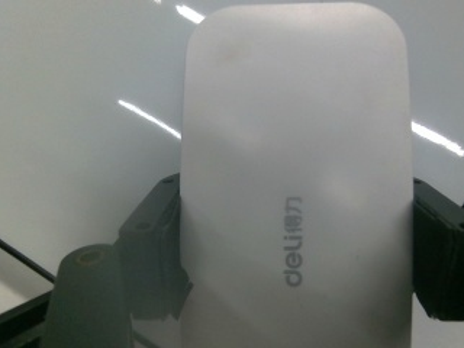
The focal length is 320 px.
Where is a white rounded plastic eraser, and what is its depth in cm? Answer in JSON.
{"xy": [296, 186], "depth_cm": 7.5}
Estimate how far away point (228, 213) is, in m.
0.075
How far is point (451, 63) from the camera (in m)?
0.113
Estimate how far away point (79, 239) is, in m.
0.127
